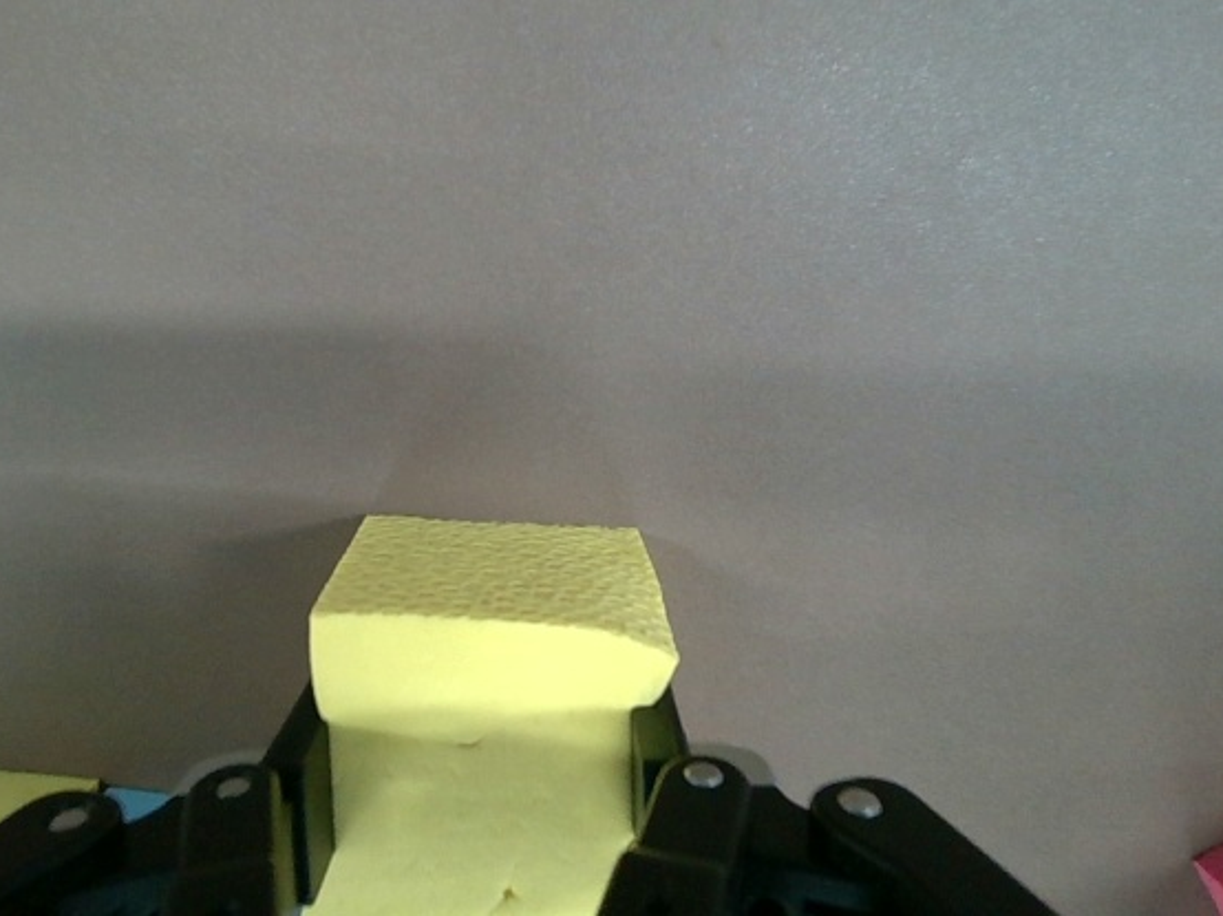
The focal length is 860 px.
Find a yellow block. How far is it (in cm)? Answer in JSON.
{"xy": [484, 656], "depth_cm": 13.6}
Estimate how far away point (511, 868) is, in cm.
13.7
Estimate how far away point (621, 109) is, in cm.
17.4
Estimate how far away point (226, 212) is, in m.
0.178
